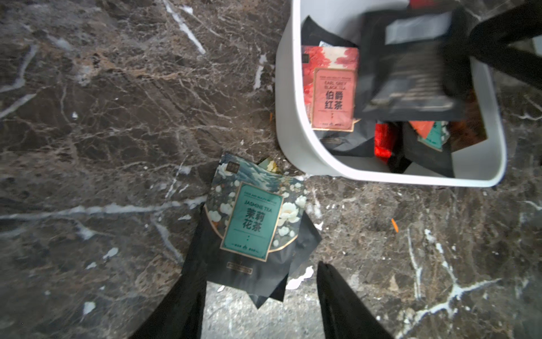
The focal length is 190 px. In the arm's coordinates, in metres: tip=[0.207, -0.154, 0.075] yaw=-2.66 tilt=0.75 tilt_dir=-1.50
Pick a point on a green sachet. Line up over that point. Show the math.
Green sachet: at (252, 220)
Where the gripper would land: (243, 252)
Gap right in the image ≈ 0.007 m
Gap up in the image ≈ 0.021 m
Image right, in the arm's axes = (cos(yaw), sin(yaw)) = (cos(-2.66), sin(-2.66)) = (-0.886, -0.463)
Image up, in the arm's axes = (-sin(yaw), cos(yaw)) = (0.463, -0.886)
Move = gap right × image right + gap up × image up = 0.007 × (-0.886, -0.463) + 0.021 × (0.463, -0.886) = (0.004, -0.022) m
New position = tip + move = (0.207, -0.154) + (0.004, -0.022) = (0.211, -0.176) m
Distance to move = √(0.004² + (-0.022)²) = 0.022 m
Lined up before the move (within 0.02 m)? 0.022 ≥ 0.02, so no
